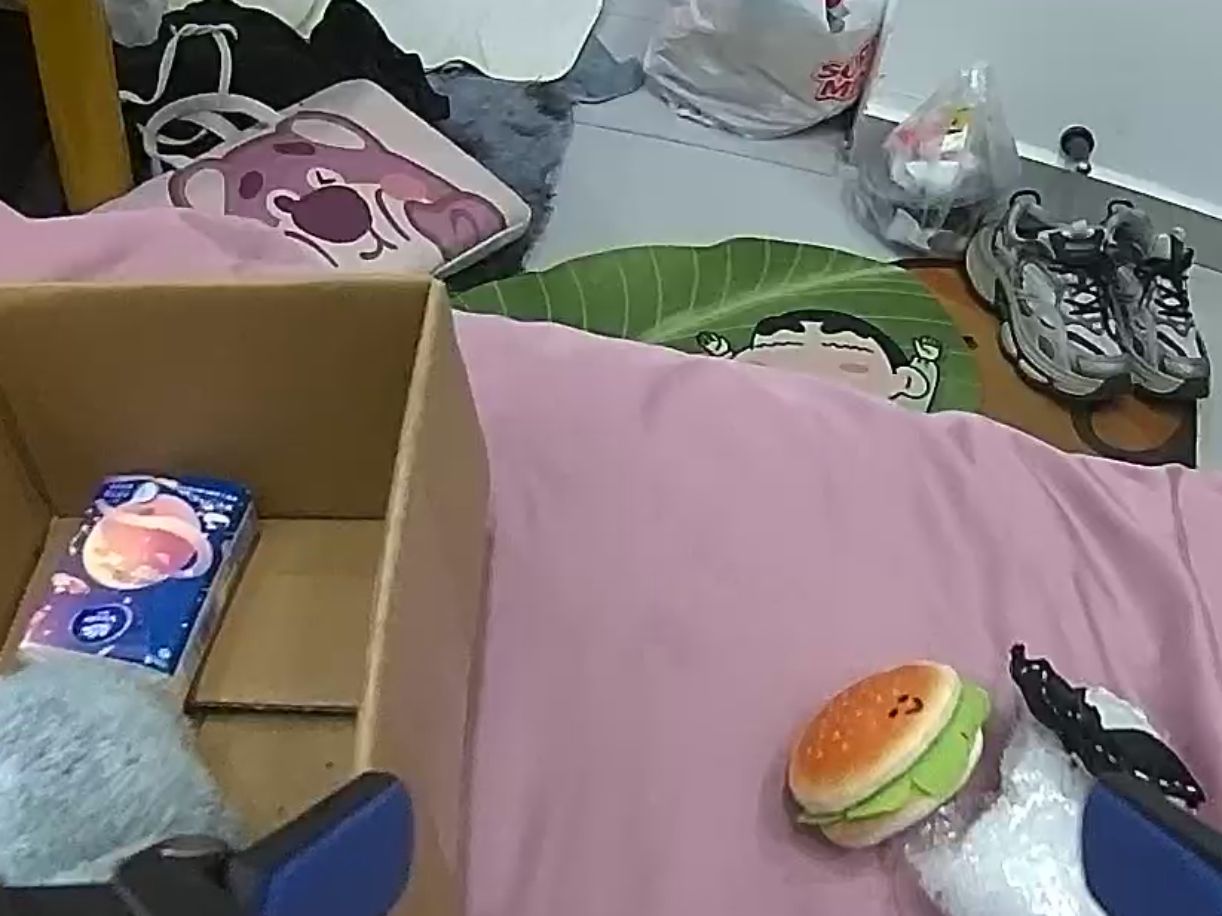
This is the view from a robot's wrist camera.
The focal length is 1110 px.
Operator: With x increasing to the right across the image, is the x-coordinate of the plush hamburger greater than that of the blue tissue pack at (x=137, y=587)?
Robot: Yes.
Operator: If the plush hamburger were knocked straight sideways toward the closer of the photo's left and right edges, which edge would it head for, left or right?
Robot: Right.
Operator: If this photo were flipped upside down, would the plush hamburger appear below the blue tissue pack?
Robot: No.
